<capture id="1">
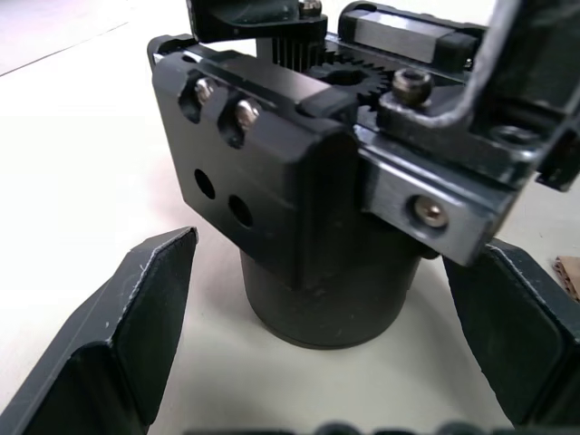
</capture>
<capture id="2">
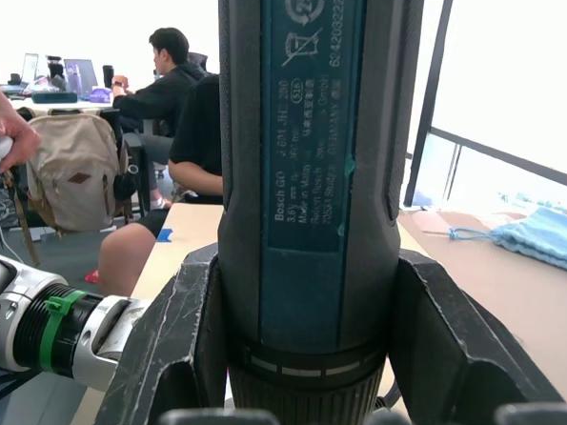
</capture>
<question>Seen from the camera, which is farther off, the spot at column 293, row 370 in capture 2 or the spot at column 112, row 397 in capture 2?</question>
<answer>spot at column 293, row 370 in capture 2</answer>
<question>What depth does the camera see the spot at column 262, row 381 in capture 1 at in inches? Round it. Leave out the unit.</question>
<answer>3</answer>
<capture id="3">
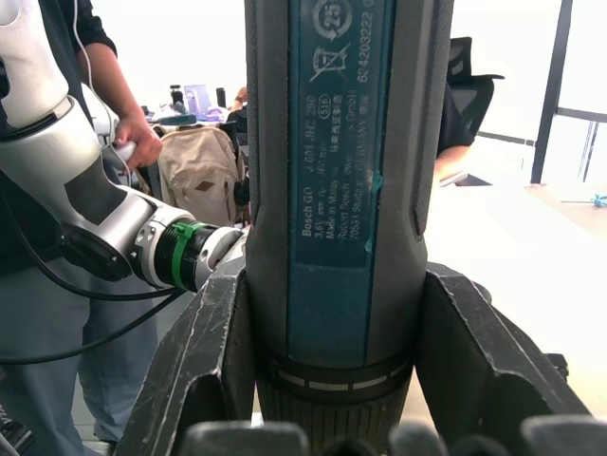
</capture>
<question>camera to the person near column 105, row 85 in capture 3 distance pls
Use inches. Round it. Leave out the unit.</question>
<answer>28</answer>
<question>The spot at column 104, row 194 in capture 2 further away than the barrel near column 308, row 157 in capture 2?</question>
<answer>yes</answer>
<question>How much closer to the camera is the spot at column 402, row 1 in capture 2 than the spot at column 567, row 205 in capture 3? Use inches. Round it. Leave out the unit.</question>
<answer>20</answer>
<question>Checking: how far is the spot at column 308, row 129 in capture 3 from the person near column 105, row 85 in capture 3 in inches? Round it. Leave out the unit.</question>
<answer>31</answer>
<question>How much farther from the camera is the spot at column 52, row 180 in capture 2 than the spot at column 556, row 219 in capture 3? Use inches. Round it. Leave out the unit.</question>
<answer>24</answer>
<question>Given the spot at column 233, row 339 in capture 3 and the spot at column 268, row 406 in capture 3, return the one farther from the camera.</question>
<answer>spot at column 268, row 406 in capture 3</answer>
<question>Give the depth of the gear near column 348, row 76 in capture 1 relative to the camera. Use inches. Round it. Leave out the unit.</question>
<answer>3</answer>
